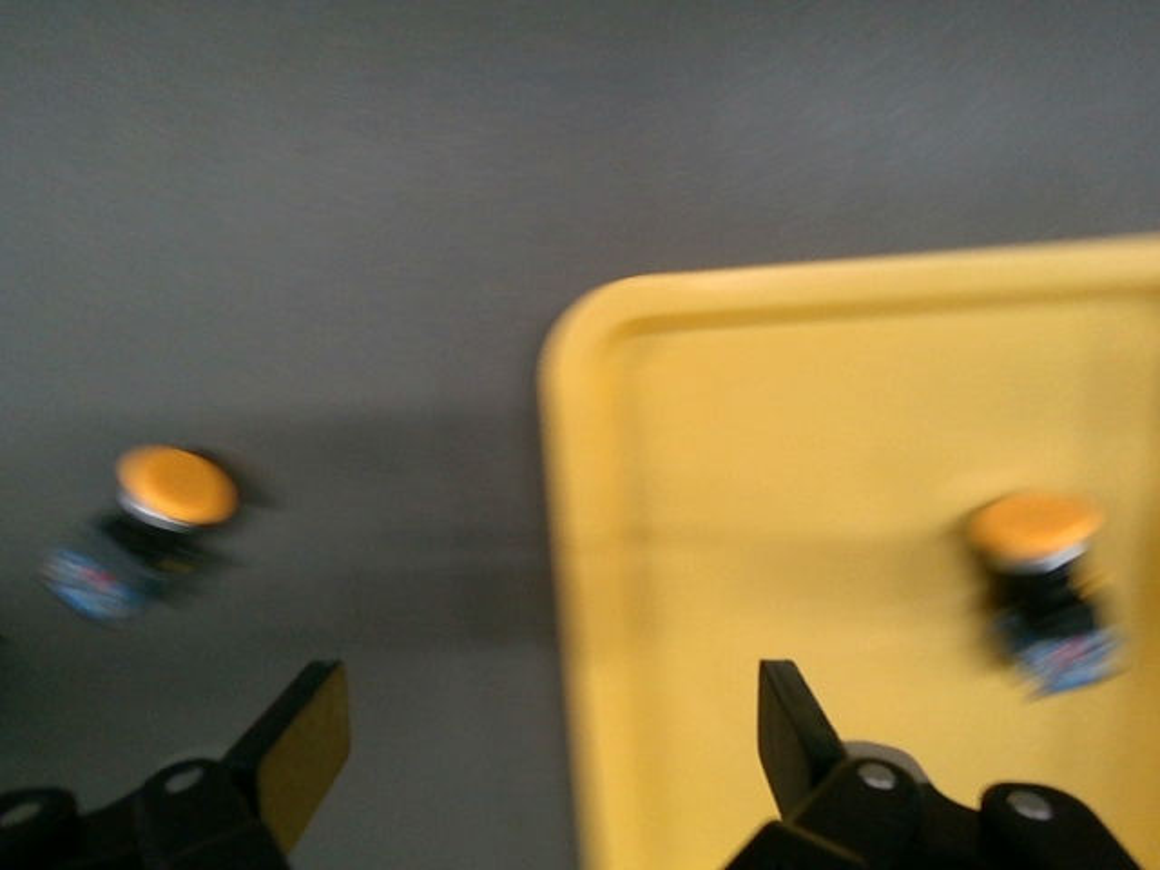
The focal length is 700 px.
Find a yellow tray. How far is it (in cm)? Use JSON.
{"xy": [774, 443], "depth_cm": 29.1}
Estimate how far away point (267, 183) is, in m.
0.280
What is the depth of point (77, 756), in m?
0.358
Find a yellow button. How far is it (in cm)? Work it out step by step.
Location: (174, 484)
Endpoints: (167, 520), (187, 452)
Apparent size = sqrt((187 - 167)**2 + (520 - 452)**2) = 71 px
Actual size ~ 3.1 cm
Distance = focal length * actual size / apparent size = 700 * 3.1 / 71 = 30.6 cm
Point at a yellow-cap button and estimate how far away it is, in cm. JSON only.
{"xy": [1028, 526], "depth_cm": 27.1}
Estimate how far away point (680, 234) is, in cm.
27.5
